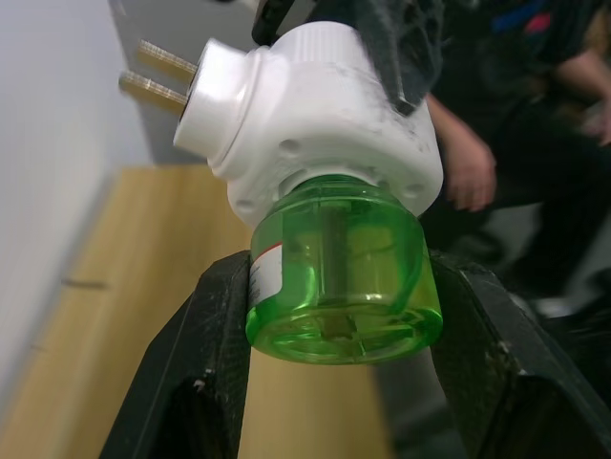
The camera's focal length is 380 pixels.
Input: From where this photo was taken, how far away is the surface at column 267, row 258? I need it in centimetres.
Output: 7.4
Input: How far does the camera sit from the surface at column 543, row 115? I need it in centimetres.
Output: 84.5
Input: How far is the surface at column 545, row 32 from where the picture was taken? I need it in centimetres.
Output: 86.7
